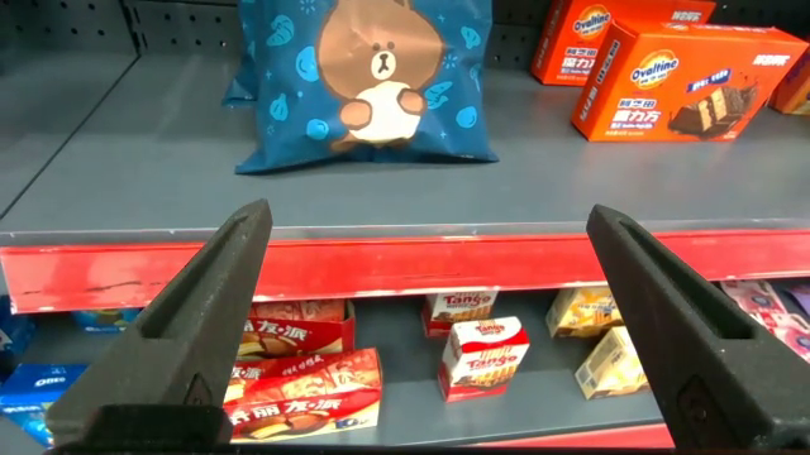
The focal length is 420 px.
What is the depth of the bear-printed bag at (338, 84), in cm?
31.2
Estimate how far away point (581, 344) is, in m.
0.715
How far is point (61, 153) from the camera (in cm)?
30.7
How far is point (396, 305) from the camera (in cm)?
72.1
